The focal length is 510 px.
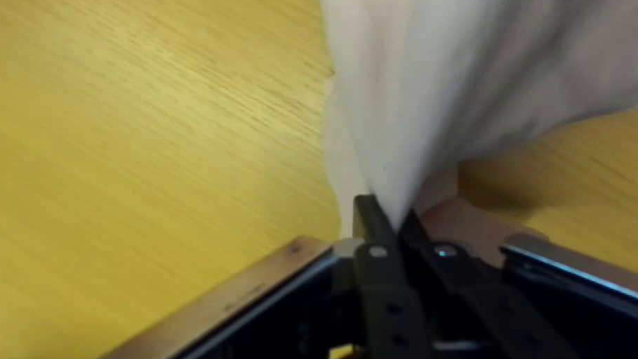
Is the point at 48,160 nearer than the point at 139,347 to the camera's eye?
No

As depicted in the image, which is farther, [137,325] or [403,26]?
[137,325]

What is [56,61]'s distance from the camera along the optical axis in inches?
12.67

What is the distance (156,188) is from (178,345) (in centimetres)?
26.2

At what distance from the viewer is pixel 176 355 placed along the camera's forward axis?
90 mm

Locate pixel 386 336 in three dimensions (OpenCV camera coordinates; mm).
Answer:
(12, 28, 90)

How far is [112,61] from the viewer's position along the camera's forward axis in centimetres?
31.0

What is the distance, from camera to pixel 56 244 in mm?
390

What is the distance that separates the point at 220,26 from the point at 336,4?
5.80 inches

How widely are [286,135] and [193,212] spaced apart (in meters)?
0.09

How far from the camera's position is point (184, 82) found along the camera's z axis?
0.989 ft

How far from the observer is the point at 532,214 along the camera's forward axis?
0.28m

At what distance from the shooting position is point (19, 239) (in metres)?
0.40

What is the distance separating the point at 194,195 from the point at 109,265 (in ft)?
0.35

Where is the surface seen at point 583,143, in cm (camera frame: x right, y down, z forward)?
(12.8, -1.7, 25.4)

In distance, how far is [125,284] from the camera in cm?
38.5

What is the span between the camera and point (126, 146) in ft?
1.09

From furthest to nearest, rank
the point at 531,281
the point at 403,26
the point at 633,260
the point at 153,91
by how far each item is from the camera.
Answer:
the point at 153,91 > the point at 633,260 > the point at 403,26 > the point at 531,281

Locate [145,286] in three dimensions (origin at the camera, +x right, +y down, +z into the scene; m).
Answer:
(-0.131, 0.080, 0.380)

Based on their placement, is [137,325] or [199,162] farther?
[137,325]

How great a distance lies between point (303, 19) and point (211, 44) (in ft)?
0.19

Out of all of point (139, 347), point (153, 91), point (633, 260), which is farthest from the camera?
point (153, 91)

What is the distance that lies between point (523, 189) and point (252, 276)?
0.649 ft
